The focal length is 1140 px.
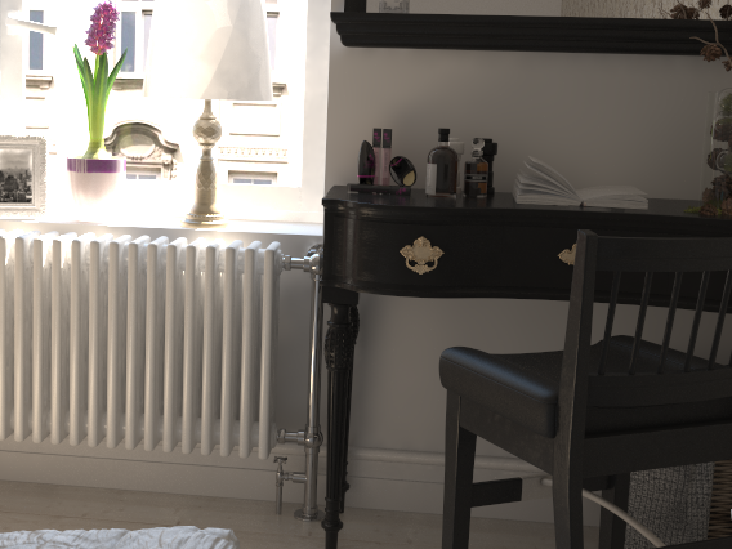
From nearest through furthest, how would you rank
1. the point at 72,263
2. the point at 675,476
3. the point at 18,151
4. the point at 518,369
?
the point at 518,369 → the point at 675,476 → the point at 72,263 → the point at 18,151

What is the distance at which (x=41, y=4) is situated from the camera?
303 cm

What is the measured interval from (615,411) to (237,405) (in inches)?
47.6

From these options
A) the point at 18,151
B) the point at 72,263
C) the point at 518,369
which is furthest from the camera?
the point at 18,151

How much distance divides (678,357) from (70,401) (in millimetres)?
1449

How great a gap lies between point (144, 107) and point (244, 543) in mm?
1197

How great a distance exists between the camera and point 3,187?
291 cm

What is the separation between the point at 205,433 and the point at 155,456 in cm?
25

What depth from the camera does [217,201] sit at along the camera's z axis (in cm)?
309

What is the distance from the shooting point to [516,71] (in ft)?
9.05

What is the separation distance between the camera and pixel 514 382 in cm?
196

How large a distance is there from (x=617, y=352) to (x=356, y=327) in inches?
29.6

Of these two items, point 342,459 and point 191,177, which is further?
point 191,177

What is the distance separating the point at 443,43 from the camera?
8.94 ft

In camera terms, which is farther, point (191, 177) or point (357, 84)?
point (191, 177)

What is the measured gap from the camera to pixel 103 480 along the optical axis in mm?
2959

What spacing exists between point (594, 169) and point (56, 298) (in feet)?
4.41

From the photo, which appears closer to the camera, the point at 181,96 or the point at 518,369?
the point at 518,369

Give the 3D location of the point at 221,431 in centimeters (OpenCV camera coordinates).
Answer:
(-35, 38, 277)

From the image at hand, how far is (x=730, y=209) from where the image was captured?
2452mm

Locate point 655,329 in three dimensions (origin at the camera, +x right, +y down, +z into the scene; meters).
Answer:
(0.70, 0.13, 2.84)

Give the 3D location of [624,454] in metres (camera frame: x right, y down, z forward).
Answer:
(0.42, 0.29, 1.93)

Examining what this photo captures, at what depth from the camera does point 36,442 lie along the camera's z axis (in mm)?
2797
